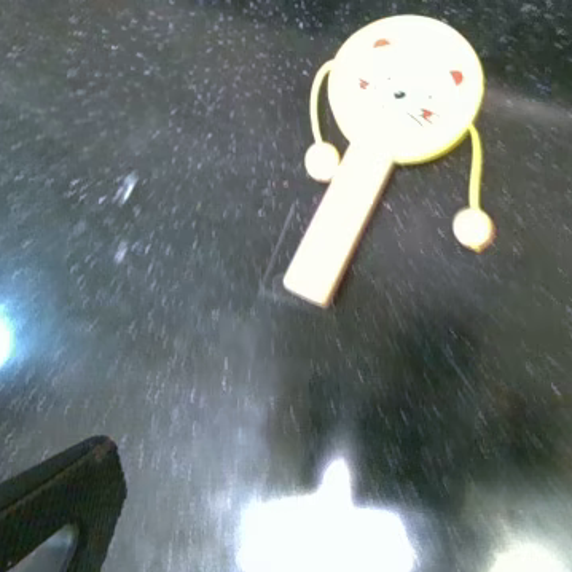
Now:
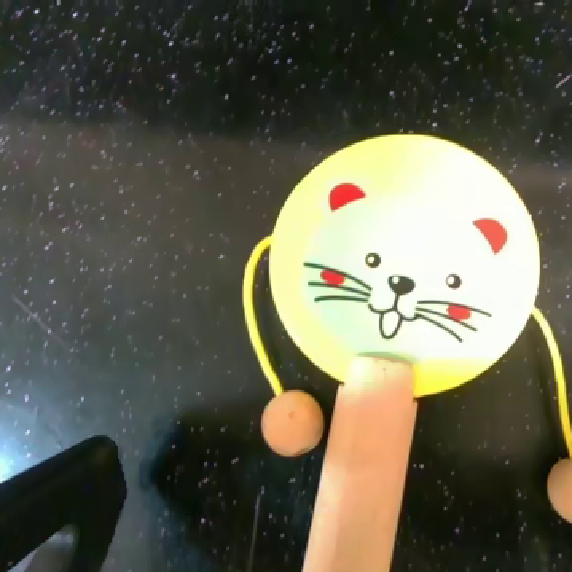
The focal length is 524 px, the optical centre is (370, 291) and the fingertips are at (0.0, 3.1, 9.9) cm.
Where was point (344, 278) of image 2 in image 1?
[370, 86]
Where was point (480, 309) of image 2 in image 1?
[437, 114]
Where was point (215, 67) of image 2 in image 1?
out of view
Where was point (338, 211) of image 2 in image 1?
[375, 49]
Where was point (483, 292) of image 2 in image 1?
[442, 105]
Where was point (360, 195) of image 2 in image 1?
[390, 42]
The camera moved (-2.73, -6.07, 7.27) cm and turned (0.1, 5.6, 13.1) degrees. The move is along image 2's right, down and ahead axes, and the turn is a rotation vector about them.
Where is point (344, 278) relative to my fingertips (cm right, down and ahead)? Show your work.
Match in image 1: (370, 86)
Lens distortion: small
Corrected for the turn = (370, 86) rotated by (-0.1, -5.6, -13.1) degrees = (272, 96)
Disparity in y = 96 - 278 = -182 px
Pixels from centre = 96 - 291 = -195 px
Depth = (focal length * move down - pixels from centre * move ahead) / disparity = (524 * (-6.07) - (-195) * 7.27) / (-182) = (-3180.68 - (-1417.65)) / (-182) = -1763.03 / (-182) = 9.7 cm
Right of the camera = (x - centre x) * depth / focal length = (344 - 370) * 9.7 / 524 = -0.5 cm
Down from the camera = (y - centre y) * depth / focal length = (278 - 291) * 9.7 / 524 = -0.2 cm
Offset = (right, down, depth) - fingertips = (-0.5, -0.2, 9.7) - (0.0, 3.1, 9.9) = (-0.5, -3.3, -0.2) cm
Between the fingers? no
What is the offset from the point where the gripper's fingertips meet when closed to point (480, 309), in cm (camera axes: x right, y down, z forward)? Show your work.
Match in image 1: (437, 114)
Lens distortion: small
Corrected for the turn = (437, 114) rotated by (-0.1, -5.6, -13.1) degrees = (344, 111)
Disparity in y = 111 - 309 = -198 px
Pixels from centre = 111 - 291 = -180 px
Depth = (focal length * move down - pixels from centre * move ahead) / disparity = (524 * (-6.07) - (-180) * 7.27) / (-198) = (-3180.68 - (-1308.6)) / (-198) = -1872.08 / (-198) = 9.5 cm
Right of the camera = (x - centre x) * depth / focal length = (480 - 370) * 9.5 / 524 = 2.0 cm
Down from the camera = (y - centre y) * depth / focal length = (309 - 291) * 9.5 / 524 = 0.3 cm
Offset = (right, down, depth) - fingertips = (2.0, 0.3, 9.5) - (0.0, 3.1, 9.9) = (2.0, -2.8, -0.4) cm
Between the fingers? no
